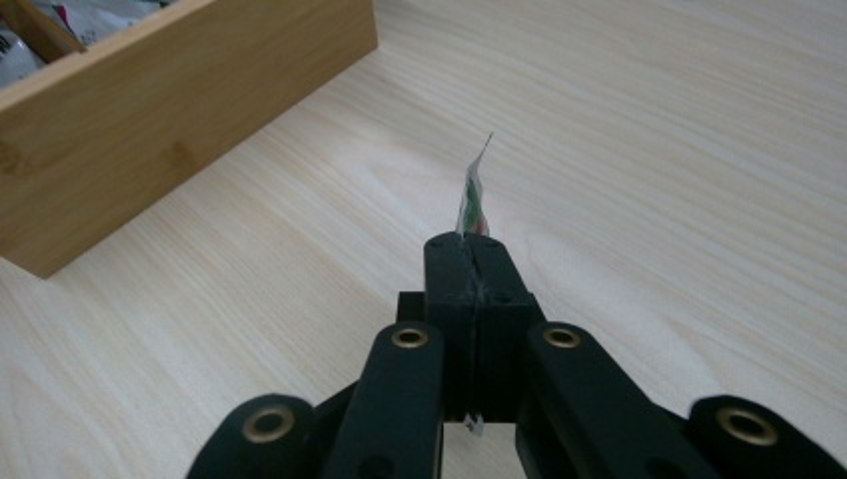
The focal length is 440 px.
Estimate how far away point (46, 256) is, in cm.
19.9
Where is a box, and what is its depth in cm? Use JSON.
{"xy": [148, 110], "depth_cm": 19.9}
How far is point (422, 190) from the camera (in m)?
0.22
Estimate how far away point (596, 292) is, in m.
0.19
